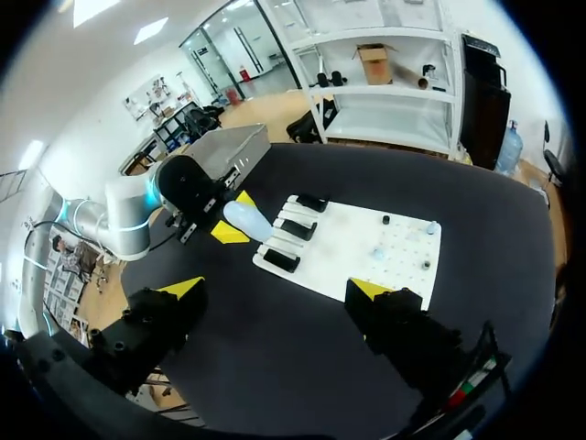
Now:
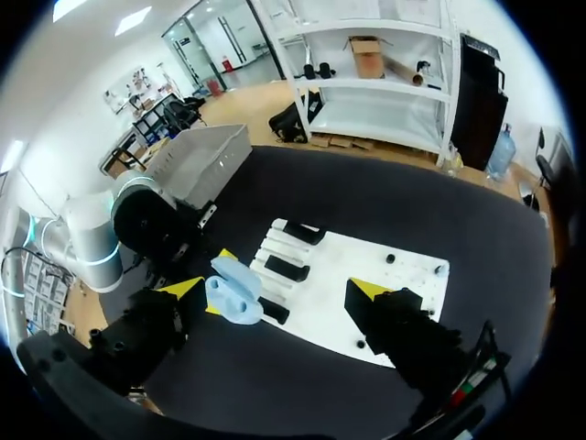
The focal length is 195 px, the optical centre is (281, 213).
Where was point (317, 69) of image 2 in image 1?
[329, 77]
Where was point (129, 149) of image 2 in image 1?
[151, 154]
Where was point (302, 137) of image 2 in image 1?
[318, 142]
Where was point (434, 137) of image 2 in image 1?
[443, 138]
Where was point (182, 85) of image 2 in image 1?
[201, 94]
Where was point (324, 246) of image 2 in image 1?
[330, 212]
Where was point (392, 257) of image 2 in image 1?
[387, 217]
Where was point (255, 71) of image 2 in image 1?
[271, 81]
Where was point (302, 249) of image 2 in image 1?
[312, 216]
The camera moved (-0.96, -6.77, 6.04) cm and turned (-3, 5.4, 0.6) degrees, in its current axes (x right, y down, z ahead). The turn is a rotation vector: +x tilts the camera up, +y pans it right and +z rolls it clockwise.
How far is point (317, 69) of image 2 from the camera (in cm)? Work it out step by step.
Same point in image 1: (329, 77)
Lens distortion: too large to triangulate
Depth: about 108.5 cm
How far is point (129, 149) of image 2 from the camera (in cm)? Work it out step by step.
Same point in image 1: (151, 154)
Lens distortion: too large to triangulate
Depth: about 254.9 cm
